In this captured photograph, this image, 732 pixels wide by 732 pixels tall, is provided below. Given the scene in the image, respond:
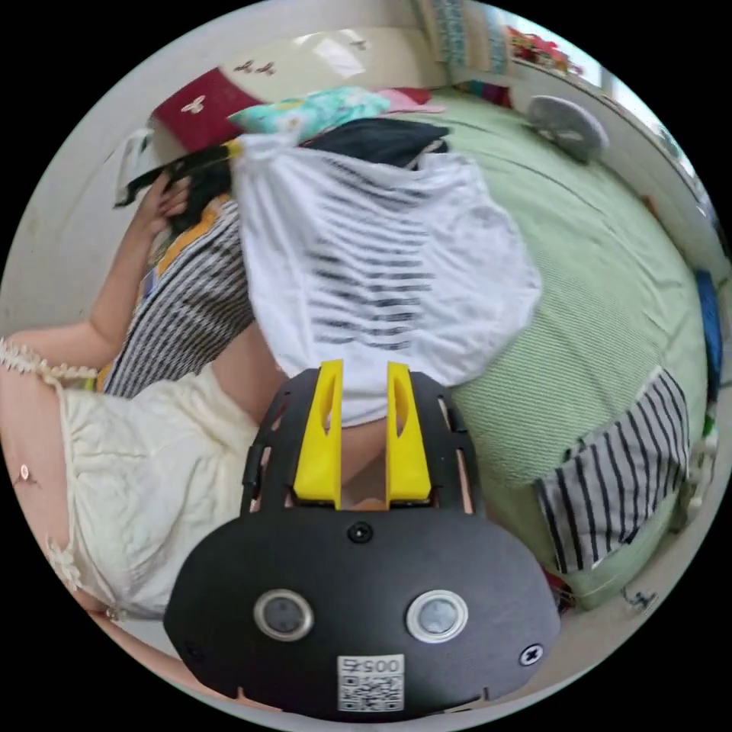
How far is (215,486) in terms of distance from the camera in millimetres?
253

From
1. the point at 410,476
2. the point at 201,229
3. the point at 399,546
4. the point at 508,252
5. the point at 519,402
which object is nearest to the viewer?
the point at 399,546

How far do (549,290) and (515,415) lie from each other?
0.739ft

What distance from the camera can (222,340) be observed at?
70.1 cm

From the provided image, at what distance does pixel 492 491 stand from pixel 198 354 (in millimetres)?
942

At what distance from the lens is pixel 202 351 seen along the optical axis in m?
0.65

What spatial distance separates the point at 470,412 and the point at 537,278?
263mm

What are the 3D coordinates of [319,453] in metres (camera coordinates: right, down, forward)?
(-0.017, 0.029, 0.069)

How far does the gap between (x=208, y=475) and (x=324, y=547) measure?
341mm

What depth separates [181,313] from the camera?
0.51 m

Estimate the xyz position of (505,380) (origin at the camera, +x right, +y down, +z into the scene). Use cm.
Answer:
(19.1, 1.5, 25.8)

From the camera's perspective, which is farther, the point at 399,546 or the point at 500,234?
the point at 500,234

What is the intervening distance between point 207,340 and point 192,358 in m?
0.09

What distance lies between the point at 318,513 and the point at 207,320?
0.81 m

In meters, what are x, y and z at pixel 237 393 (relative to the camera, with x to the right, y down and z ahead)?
(-0.209, 0.038, 0.302)

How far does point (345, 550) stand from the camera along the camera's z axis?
0.132ft

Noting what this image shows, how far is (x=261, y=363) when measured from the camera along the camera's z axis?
29.2 centimetres

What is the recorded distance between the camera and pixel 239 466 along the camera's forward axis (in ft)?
0.96

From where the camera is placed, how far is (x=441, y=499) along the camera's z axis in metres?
0.06

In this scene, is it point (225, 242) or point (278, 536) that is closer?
point (278, 536)

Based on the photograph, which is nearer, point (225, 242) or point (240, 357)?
point (240, 357)

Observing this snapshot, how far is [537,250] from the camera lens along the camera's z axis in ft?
0.93

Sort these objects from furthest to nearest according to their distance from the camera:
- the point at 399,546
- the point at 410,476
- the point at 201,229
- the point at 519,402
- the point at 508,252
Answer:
the point at 201,229, the point at 508,252, the point at 519,402, the point at 410,476, the point at 399,546
